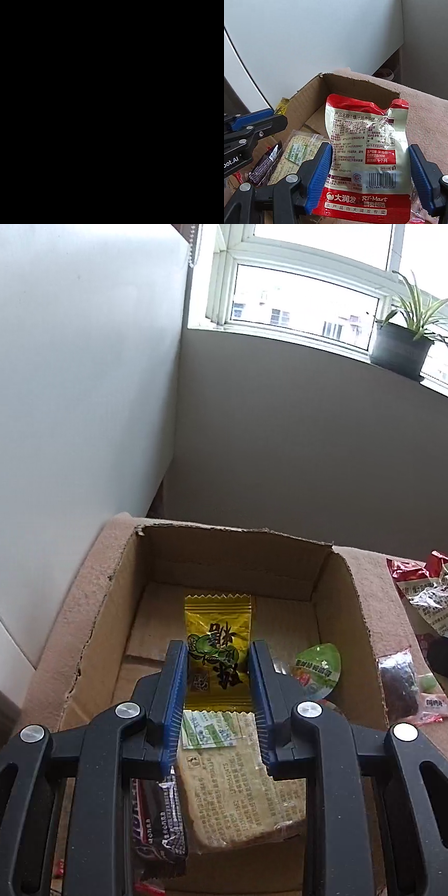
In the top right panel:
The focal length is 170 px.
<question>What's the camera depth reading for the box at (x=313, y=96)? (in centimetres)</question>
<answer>I'd say 30.8 cm.</answer>
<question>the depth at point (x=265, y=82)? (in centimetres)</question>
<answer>Close to 29.9 cm.</answer>
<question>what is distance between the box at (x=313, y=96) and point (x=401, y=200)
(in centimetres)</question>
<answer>roughly 24.7 cm</answer>
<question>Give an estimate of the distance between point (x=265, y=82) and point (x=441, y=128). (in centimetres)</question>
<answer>About 32.4 cm.</answer>
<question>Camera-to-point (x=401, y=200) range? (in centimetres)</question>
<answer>Depth: 9.4 cm.</answer>
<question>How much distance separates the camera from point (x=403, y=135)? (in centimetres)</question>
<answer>It's roughly 11.7 cm from the lens.</answer>
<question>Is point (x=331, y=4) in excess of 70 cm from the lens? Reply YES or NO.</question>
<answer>NO</answer>
